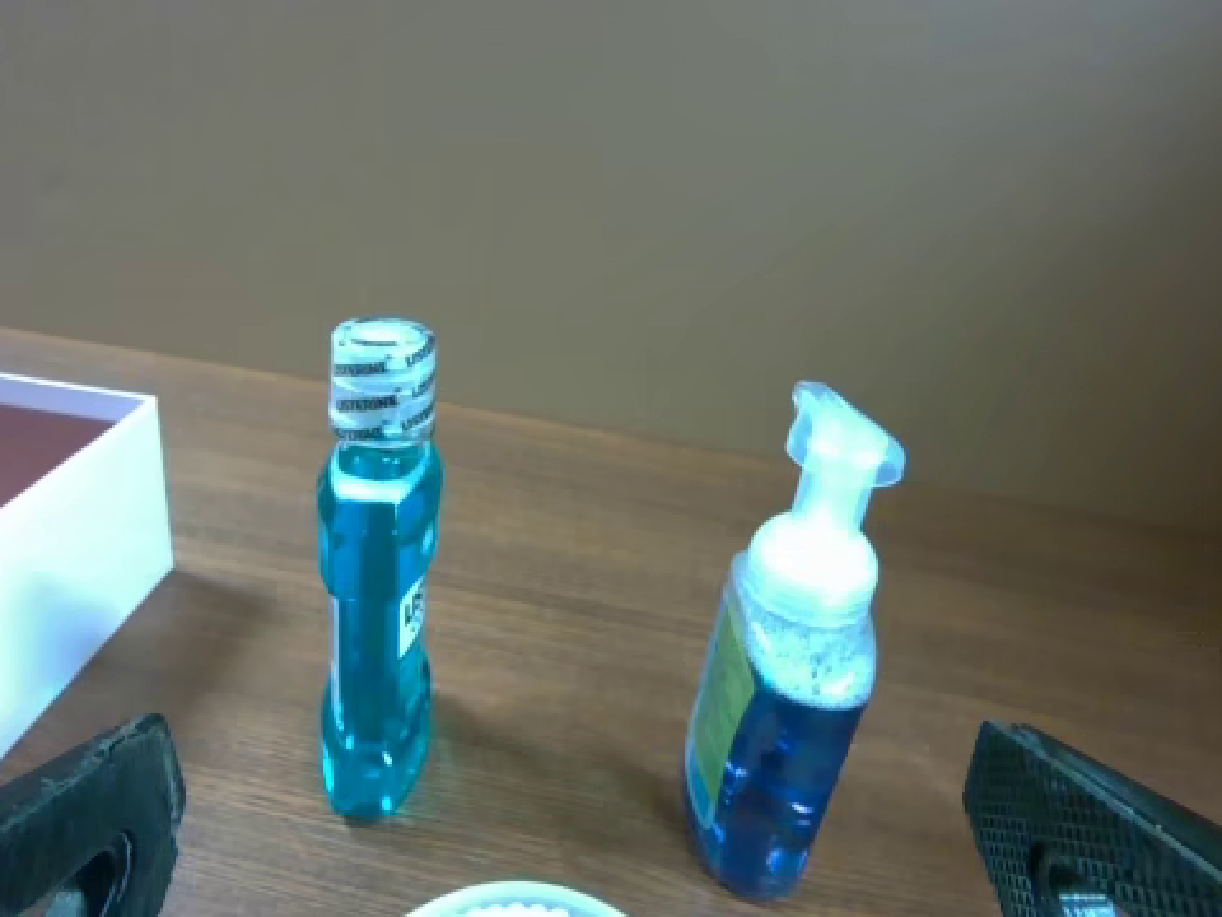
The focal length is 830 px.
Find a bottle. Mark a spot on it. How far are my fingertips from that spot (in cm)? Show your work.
Where the fingertips would meet: at (594, 759), depth ~ 9.5 cm
Bottle: at (380, 495), depth ~ 24.2 cm
Forward = object depth - fingertip depth = 24.2 - 9.5 = 14.7 cm
Right of the fingertips ~ -6.3 cm
Down from the fingertips ~ -2.3 cm
Distance = sqrt(forward**2 + right**2 + down**2) = sqrt(14.7**2 + (-6.3)**2 + (-2.3)**2) = 16.2 cm
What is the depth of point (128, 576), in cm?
36.5
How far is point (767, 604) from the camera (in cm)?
26.2
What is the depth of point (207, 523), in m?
0.447
